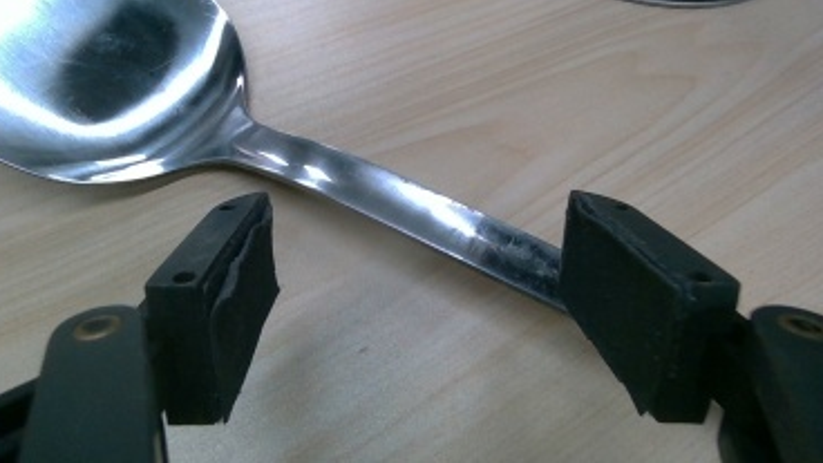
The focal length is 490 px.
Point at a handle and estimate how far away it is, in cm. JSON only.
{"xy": [475, 238], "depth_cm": 13.8}
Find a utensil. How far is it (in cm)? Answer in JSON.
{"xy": [72, 65], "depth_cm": 16.2}
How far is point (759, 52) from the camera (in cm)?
19.8
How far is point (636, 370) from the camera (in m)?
0.077
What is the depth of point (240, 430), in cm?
12.0
